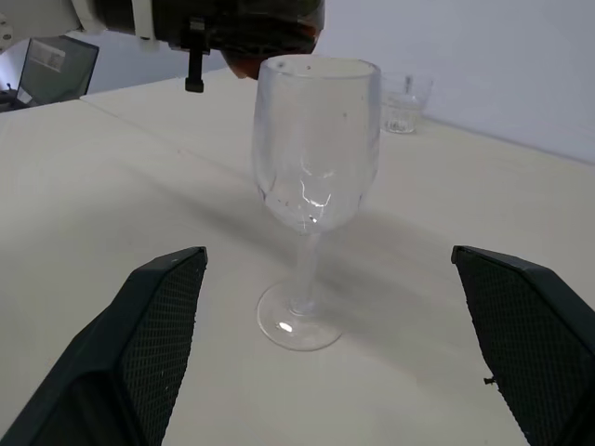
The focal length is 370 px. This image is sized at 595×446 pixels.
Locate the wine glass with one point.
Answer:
(314, 200)

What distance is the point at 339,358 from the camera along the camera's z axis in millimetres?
243

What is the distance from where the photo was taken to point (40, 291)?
0.276m

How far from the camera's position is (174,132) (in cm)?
53.2

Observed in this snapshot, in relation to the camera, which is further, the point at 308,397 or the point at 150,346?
the point at 308,397

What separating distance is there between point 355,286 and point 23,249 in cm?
28.1

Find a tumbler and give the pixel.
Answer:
(406,100)

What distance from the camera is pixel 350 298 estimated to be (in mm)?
285

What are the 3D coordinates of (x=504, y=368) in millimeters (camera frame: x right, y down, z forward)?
(46, 32, 80)

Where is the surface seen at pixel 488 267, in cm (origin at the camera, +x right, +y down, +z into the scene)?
(4.6, 1.0, 8.7)

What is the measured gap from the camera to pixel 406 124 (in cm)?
57.8

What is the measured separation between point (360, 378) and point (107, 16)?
0.871 ft

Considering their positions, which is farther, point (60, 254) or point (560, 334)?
point (60, 254)

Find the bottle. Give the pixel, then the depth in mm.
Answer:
(271, 37), 208 mm

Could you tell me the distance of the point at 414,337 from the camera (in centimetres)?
25.9

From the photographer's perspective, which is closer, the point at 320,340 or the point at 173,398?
the point at 173,398

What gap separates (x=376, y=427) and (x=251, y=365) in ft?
0.271

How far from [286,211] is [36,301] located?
0.209 metres

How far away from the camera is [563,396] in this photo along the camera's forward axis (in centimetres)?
6.3

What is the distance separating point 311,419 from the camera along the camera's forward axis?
0.209 metres
